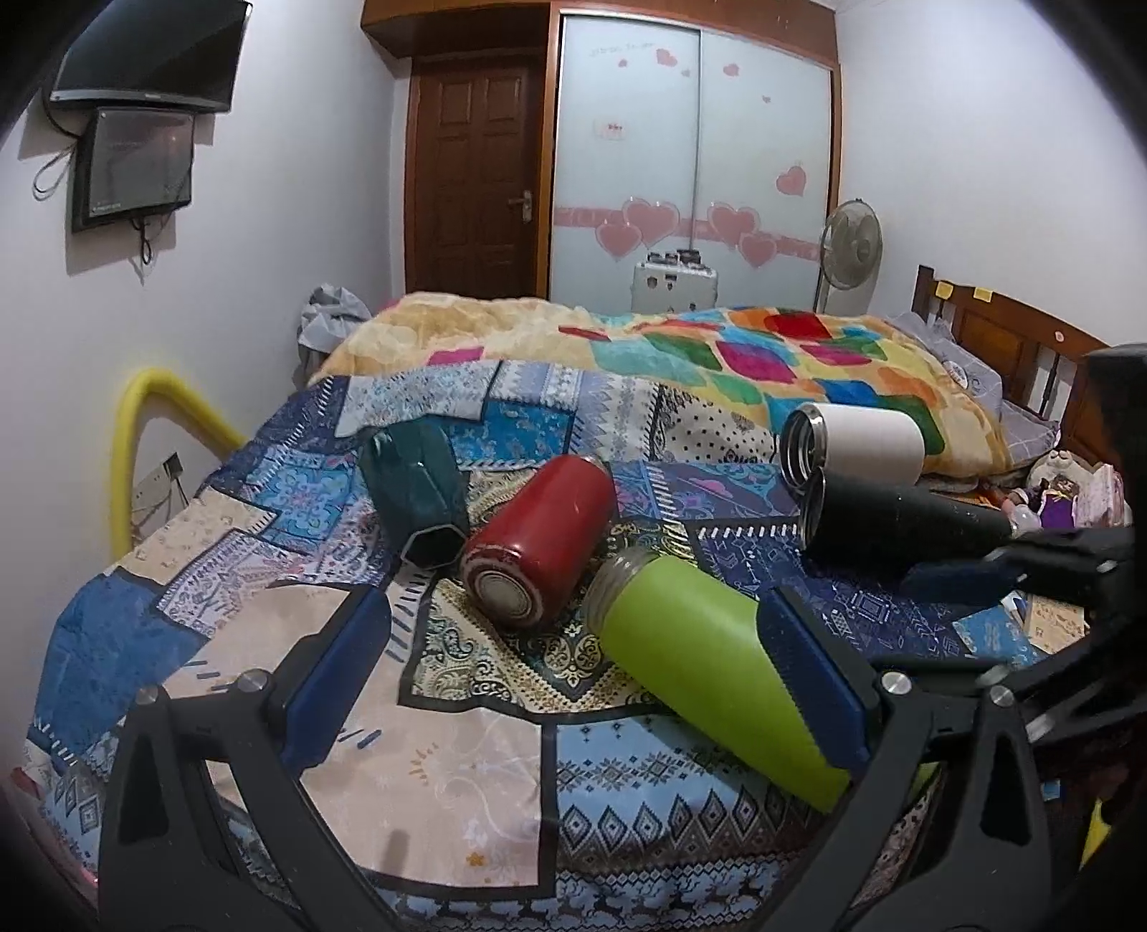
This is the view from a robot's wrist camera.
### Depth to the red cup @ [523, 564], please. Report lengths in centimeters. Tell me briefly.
The camera is separated from the red cup @ [523, 564] by 20.8 cm.

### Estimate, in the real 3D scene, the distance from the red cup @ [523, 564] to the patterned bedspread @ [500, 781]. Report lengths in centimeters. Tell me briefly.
The real-world distance between the red cup @ [523, 564] and the patterned bedspread @ [500, 781] is approximately 10.4 cm.

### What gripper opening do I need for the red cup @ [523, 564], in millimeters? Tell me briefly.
The width of the red cup @ [523, 564] is 57 mm.

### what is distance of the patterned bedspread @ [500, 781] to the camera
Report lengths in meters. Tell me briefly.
Seen from the camera, the patterned bedspread @ [500, 781] lies at a depth of 0.145 m.

